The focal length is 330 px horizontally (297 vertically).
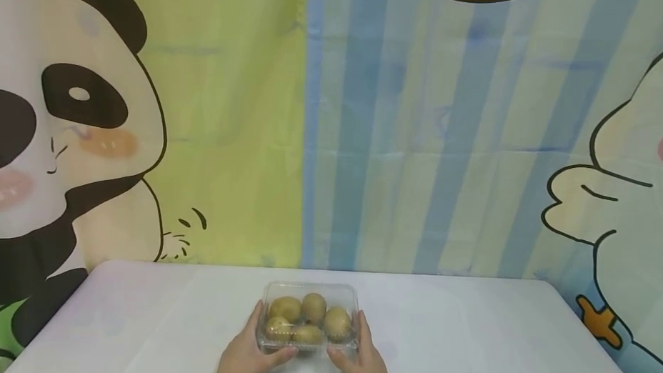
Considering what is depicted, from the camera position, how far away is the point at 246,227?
2.291 feet

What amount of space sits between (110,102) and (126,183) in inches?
6.87

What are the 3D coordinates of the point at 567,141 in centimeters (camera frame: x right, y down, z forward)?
(42.6, -9.1, 62.9)

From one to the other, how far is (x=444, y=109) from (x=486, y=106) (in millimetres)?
73

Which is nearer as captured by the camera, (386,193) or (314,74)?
(314,74)

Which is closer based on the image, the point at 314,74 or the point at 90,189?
the point at 314,74

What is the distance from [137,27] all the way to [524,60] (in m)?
0.62

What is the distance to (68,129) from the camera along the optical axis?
562 millimetres

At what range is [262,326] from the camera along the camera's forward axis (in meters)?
0.57

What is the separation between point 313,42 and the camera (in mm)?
491

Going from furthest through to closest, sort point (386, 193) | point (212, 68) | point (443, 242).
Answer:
point (443, 242) → point (386, 193) → point (212, 68)

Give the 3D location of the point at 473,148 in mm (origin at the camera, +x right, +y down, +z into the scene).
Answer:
(254, -76, 614)

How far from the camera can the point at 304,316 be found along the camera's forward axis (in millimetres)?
614

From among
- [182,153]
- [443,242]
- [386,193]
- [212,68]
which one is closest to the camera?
[212,68]

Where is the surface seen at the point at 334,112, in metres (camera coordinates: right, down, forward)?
(0.005, -0.138, 0.551)

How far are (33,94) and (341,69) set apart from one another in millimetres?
454

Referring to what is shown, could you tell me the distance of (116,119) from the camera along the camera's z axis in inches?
22.19

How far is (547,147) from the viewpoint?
2.083 feet

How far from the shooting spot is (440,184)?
651 millimetres

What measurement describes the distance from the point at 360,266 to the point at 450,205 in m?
0.24

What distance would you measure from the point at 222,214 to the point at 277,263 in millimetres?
185

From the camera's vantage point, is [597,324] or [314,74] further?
[597,324]

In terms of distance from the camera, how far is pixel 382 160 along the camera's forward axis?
0.61 m
